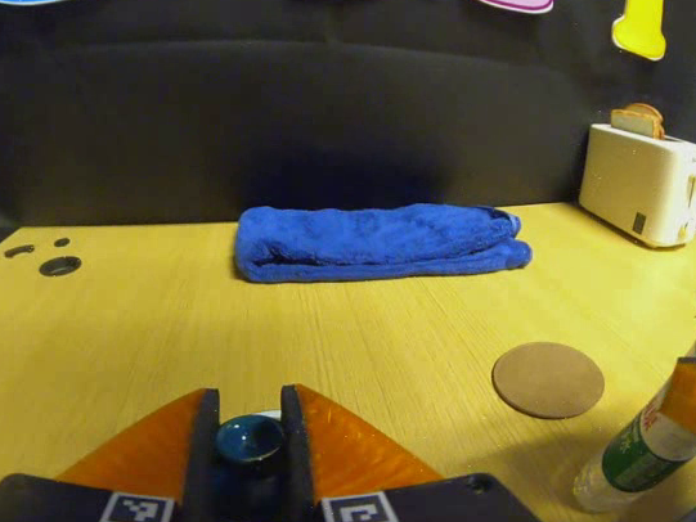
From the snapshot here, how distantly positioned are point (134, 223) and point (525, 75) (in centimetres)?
59.8

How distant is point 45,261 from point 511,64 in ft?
2.233

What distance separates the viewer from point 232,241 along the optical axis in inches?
19.89

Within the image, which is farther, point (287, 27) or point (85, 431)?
point (287, 27)

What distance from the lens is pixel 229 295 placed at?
0.402 metres

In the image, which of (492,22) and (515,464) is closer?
(515,464)

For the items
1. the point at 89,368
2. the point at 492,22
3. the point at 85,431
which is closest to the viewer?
the point at 85,431

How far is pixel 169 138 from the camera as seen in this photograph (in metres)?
0.432

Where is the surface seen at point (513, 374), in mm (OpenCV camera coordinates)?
(139, 107, 304)

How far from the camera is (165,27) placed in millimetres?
337

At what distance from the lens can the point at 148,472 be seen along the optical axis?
0.085m

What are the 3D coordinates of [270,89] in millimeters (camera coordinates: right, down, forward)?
(-82, -223, 423)

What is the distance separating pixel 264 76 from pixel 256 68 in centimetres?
1.4

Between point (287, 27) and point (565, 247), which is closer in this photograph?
point (287, 27)

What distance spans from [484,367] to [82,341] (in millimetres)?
344

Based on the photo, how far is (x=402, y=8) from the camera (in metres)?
0.388

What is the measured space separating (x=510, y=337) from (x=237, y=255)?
30.7 cm

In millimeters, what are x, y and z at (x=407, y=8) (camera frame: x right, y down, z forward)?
(90, -323, 389)

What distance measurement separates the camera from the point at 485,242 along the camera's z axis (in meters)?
0.456

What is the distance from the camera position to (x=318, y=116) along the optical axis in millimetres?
462

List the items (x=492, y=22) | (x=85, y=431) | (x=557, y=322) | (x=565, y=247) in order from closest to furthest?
(x=85, y=431)
(x=557, y=322)
(x=492, y=22)
(x=565, y=247)

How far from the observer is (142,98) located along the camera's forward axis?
1.267 ft

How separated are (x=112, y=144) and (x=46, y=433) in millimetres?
385
